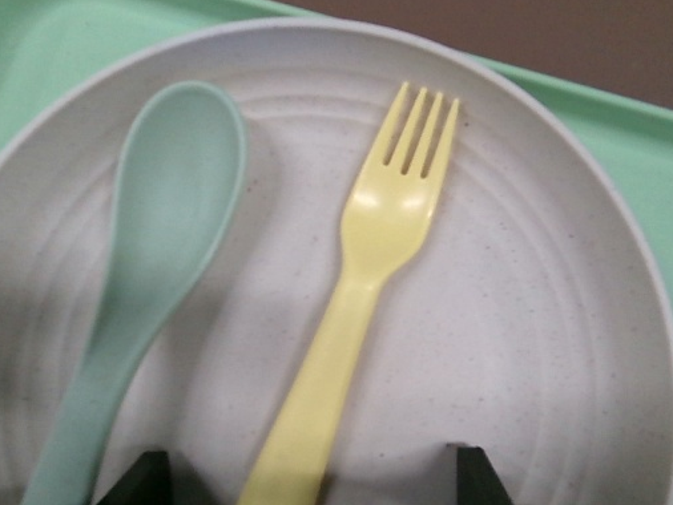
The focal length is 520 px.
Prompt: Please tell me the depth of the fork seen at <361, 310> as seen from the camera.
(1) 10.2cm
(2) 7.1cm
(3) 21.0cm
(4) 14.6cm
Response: (4) 14.6cm

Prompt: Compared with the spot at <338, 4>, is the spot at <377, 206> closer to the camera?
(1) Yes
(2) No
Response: (1) Yes

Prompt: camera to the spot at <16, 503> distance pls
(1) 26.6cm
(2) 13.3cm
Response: (2) 13.3cm

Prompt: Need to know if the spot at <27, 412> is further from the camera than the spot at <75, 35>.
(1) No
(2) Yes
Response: (1) No

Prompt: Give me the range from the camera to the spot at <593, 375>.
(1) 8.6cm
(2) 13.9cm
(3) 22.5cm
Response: (2) 13.9cm

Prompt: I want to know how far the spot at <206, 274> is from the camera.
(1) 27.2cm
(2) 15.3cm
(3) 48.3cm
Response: (2) 15.3cm

